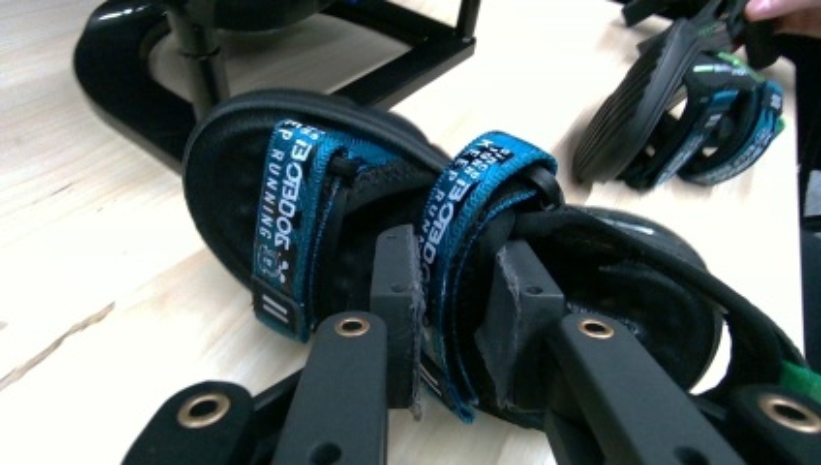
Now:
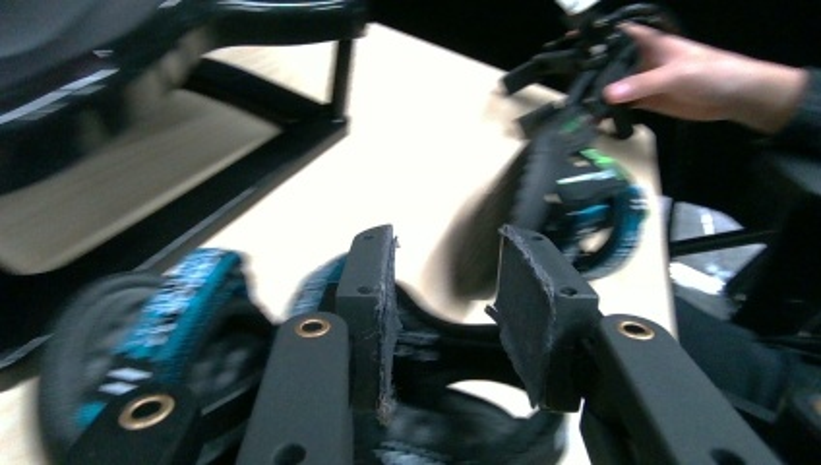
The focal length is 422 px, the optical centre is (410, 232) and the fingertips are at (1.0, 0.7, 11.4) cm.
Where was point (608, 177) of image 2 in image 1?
[744, 74]
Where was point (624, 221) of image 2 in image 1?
[759, 118]
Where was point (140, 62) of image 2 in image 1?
out of view
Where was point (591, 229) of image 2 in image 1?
[724, 116]
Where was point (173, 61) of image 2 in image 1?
out of view
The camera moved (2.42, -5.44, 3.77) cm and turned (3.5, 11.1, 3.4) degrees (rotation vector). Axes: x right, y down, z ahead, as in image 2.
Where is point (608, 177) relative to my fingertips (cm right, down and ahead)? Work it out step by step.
In image 1: (744, 74)
Lens distortion: small
With the camera's turn undone = (744, 74) rotated by (-3.5, -11.1, -3.4) degrees = (615, 104)
Parallax in y = 104 - 177 = -73 px
Pixels from centre = 104 - 232 = -128 px
Depth = (focal length * move down - pixels from centre * move ahead) / parallax = (422 * (-5.44) - (-128) * 3.77) / (-73) = (-2295.68 - (-482.56)) / (-73) = -1813.12 / (-73) = 24.8 cm
Right of the camera = (x - centre x) * depth / focal length = (608 - 410) * 24.8 / 422 = 11.6 cm
Down from the camera = (y - centre y) * depth / focal length = (177 - 232) * 24.8 / 422 = -3.2 cm
Offset = (right, down, depth) - fingertips = (11.6, -3.2, 24.8) - (1.0, 0.7, 11.4) = (10.6, -3.9, 13.4) cm
Would the fingertips close on that exact spot? no
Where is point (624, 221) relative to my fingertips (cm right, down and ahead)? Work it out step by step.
In image 1: (759, 118)
Lens distortion: small
With the camera's turn undone = (759, 118) rotated by (-3.5, -11.1, -3.4) degrees = (630, 142)
Parallax in y = 142 - 221 = -79 px
Pixels from centre = 142 - 232 = -90 px
Depth = (focal length * move down - pixels from centre * move ahead) / parallax = (422 * (-5.44) - (-90) * 3.77) / (-79) = (-2295.68 - (-339.3)) / (-79) = -1956.38 / (-79) = 24.8 cm
Right of the camera = (x - centre x) * depth / focal length = (624 - 410) * 24.8 / 422 = 12.6 cm
Down from the camera = (y - centre y) * depth / focal length = (221 - 232) * 24.8 / 422 = -0.6 cm
Offset = (right, down, depth) - fingertips = (12.6, -0.6, 24.8) - (1.0, 0.7, 11.4) = (11.6, -1.3, 13.4) cm
Would the fingertips close on that exact spot? no
